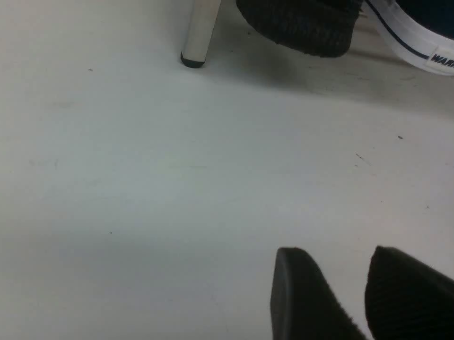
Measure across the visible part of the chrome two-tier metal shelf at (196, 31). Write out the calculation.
Real size ≈ 2.1 cm
Edges: (187, 29), (211, 35)
Size in the image = √((211 - 187)² + (35 - 29)²) = 25 px
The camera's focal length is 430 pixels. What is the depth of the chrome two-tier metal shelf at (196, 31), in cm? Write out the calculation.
Distance from the camera = focal length × real size / size in the image = 430 × 2.1 / 25 = 36.1 cm
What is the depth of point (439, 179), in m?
0.357
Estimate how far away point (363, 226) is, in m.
0.299
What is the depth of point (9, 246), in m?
0.230
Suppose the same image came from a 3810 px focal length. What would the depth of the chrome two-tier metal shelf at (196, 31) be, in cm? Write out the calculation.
Distance from the camera = focal length × real size / size in the image = 3810 × 2.1 / 25 = 320.0 cm
